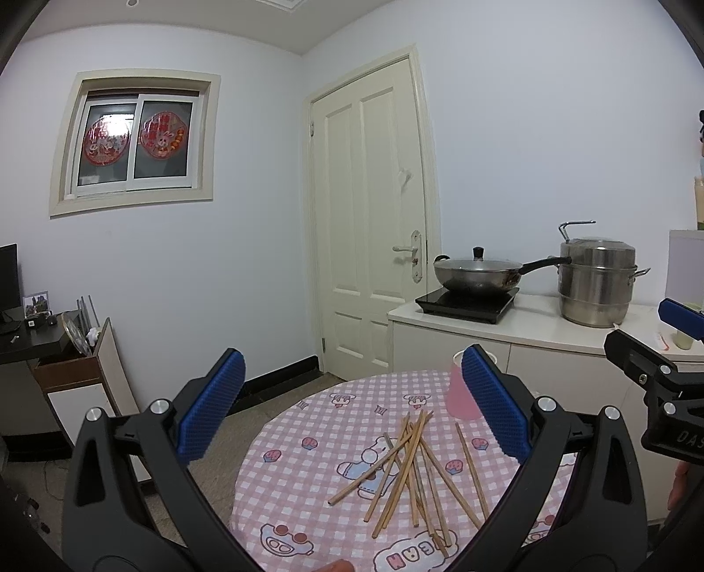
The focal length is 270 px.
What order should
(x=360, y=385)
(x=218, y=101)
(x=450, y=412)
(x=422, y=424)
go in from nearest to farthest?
(x=422, y=424), (x=450, y=412), (x=360, y=385), (x=218, y=101)

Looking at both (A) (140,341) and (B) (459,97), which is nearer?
(B) (459,97)

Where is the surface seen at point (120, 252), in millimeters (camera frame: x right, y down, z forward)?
(-1224, -100, 1034)

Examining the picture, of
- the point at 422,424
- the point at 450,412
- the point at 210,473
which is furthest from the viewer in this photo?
the point at 210,473

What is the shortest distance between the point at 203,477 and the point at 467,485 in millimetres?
1249

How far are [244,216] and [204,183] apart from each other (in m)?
0.331

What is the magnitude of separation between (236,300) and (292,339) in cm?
51.8

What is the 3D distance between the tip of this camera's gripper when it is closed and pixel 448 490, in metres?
0.312

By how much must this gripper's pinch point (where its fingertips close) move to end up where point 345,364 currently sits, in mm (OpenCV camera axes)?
(-63, 611, 1688)

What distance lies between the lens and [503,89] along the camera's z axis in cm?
86.5

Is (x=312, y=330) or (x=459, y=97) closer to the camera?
(x=459, y=97)

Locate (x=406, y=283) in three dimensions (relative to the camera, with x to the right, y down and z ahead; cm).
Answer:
(27.0, 6.0, 138.9)

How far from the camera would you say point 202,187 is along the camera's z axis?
1358 mm

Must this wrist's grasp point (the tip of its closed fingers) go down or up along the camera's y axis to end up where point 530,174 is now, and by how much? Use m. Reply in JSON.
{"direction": "up", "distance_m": 0.425}

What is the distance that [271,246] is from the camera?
171.5 centimetres

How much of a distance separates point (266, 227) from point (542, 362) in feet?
5.327

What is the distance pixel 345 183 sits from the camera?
62.95 inches

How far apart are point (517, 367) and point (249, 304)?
1.504m

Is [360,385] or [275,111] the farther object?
[275,111]

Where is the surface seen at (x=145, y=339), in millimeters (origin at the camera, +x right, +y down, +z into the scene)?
(-1148, 374, 1138)

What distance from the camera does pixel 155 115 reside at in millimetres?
1115

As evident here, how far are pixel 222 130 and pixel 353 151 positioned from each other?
0.841 m

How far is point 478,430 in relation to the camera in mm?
368

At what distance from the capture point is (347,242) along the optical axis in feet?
5.402

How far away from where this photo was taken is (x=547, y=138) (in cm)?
79.5

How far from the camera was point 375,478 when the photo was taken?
0.980 ft

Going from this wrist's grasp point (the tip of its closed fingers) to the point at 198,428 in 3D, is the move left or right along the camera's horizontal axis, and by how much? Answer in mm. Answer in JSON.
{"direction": "left", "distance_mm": 52}
